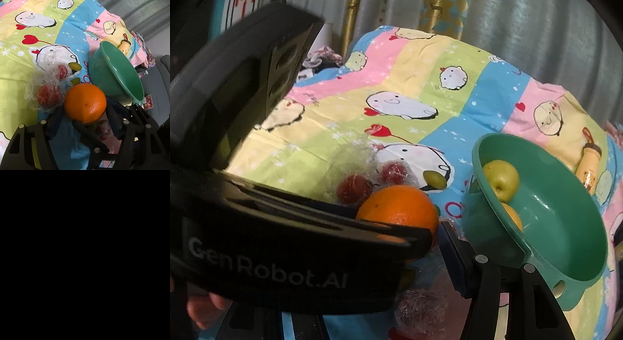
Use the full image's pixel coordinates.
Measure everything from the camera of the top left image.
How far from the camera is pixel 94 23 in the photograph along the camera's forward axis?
32.7 centimetres

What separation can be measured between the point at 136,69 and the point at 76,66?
0.83 metres

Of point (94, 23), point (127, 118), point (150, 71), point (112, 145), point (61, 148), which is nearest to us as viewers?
point (61, 148)

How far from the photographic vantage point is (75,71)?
178 millimetres

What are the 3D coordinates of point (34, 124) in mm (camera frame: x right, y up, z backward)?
(-69, -53, -84)

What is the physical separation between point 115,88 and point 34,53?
17.3 cm

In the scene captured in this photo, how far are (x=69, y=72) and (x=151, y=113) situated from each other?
2.695 feet

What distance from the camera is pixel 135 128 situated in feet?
0.21

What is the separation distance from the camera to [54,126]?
0.07 metres

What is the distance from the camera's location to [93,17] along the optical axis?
0.30 metres

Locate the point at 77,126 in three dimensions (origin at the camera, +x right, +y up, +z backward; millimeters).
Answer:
(-10, -50, -88)

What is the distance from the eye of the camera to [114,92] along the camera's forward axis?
0.500 feet

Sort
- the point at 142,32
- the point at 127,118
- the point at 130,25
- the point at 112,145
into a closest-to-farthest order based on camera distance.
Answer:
the point at 127,118, the point at 112,145, the point at 130,25, the point at 142,32

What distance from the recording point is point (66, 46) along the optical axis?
0.651 feet

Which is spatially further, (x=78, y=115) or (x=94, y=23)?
(x=94, y=23)

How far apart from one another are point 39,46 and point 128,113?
0.22 meters

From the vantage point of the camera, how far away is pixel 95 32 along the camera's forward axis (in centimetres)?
37.2

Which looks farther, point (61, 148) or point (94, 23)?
point (94, 23)

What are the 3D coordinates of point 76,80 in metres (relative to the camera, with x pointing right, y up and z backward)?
(-0.015, 0.008, -0.152)

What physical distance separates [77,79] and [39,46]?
0.368ft

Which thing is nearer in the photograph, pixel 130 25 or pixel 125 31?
pixel 125 31

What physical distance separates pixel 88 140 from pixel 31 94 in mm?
99

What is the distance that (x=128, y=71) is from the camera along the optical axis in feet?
0.93
